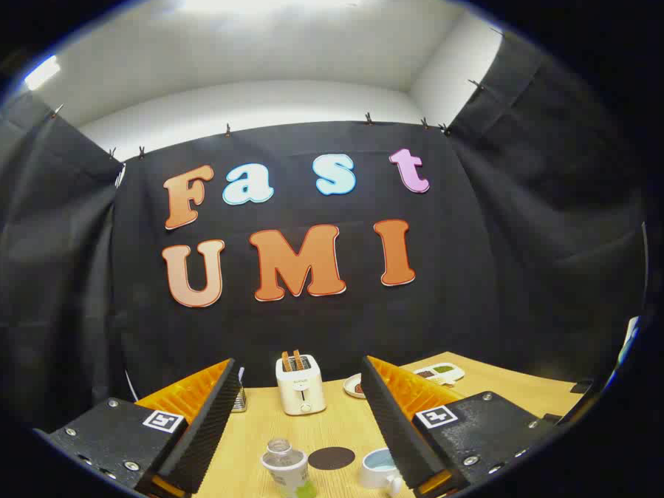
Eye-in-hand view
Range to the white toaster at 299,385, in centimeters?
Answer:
About 47.2 centimeters from the camera.
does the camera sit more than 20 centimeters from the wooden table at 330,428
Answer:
Yes.
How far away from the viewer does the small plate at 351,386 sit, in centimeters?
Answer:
About 61.2 centimeters.
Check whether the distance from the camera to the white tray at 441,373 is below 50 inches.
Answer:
Yes.
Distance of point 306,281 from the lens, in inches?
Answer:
Maybe 33.6 inches.
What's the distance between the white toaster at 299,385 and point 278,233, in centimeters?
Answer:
About 61.5 centimeters.
